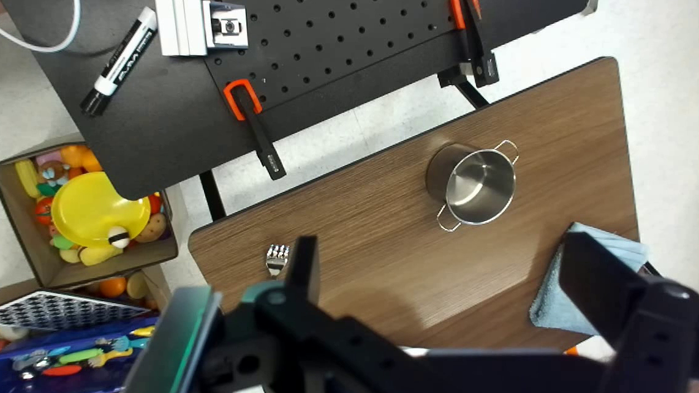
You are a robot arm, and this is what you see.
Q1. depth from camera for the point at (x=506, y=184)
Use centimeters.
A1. 61.7 cm

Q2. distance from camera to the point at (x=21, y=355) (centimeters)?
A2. 102.8 cm

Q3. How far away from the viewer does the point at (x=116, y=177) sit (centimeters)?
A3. 49.2 cm

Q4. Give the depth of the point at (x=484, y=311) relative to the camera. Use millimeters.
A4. 716 mm

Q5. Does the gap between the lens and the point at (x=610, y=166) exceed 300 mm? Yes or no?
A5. Yes

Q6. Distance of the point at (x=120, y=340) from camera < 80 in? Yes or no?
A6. Yes

